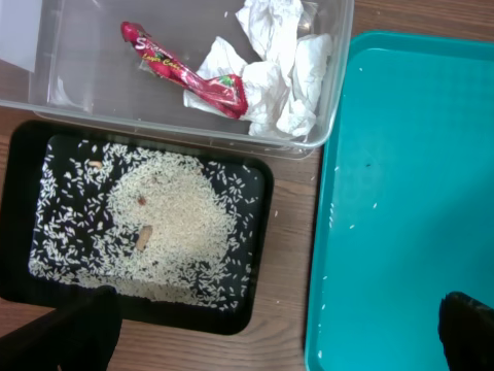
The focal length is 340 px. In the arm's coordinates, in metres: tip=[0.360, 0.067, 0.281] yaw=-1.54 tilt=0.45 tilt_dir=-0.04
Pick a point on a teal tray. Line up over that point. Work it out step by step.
Teal tray: at (444, 148)
Spot straight below the gripper: (272, 214)
Gap right in the picture ≈ 0.197 m
Gap up in the picture ≈ 0.078 m
Picture right, in the arm's axes = (cos(yaw), sin(yaw)) = (cos(-1.54), sin(-1.54)) = (0.031, -1.000)
Picture up, in the arm's axes = (-sin(yaw), cos(yaw)) = (1.000, 0.031)
Move = gap right × picture right + gap up × picture up = 0.197 × (0.031, -1.000) + 0.078 × (1.000, 0.031) = (0.084, -0.195) m
New position = tip + move = (0.360, 0.067) + (0.084, -0.195) = (0.444, -0.128) m
Length of the move = √(0.084² + (-0.195)²) = 0.212 m
Lined up before moving (within 0.02 m)? 0.212 ≥ 0.02, so no
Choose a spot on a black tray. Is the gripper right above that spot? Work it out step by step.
Black tray: at (19, 288)
Spot straight below the gripper: (272, 214)
Gap right in the picture ≈ -0.283 m
Gap up in the picture ≈ -0.085 m
Picture right, in the arm's axes = (cos(yaw), sin(yaw)) = (cos(-1.54), sin(-1.54)) = (0.031, -1.000)
Picture up, in the arm's axes = (-sin(yaw), cos(yaw)) = (1.000, 0.031)
Move = gap right × picture right + gap up × picture up = -0.283 × (0.031, -1.000) + (-0.085) × (1.000, 0.031) = (-0.094, 0.280) m
New position = tip + move = (0.360, 0.067) + (-0.094, 0.280) = (0.266, 0.347) m
Length of the move = √((-0.094)² + 0.280²) = 0.295 m
Lined up (within 0.02 m)? 0.295 ≥ 0.02, so no
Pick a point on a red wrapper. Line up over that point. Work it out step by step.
Red wrapper: at (220, 91)
Spot straight below the gripper: (272, 214)
Gap right in the picture ≈ -0.054 m
Gap up in the picture ≈ 0.129 m
Picture right, in the arm's axes = (cos(yaw), sin(yaw)) = (cos(-1.54), sin(-1.54)) = (0.031, -1.000)
Picture up, in the arm's axes = (-sin(yaw), cos(yaw)) = (1.000, 0.031)
Move = gap right × picture right + gap up × picture up = -0.054 × (0.031, -1.000) + 0.129 × (1.000, 0.031) = (0.127, 0.058) m
New position = tip + move = (0.360, 0.067) + (0.127, 0.058) = (0.487, 0.125) m
Length of the move = √(0.127² + 0.058²) = 0.140 m
Lined up before moving (within 0.02 m)? 0.140 ≥ 0.02, so no
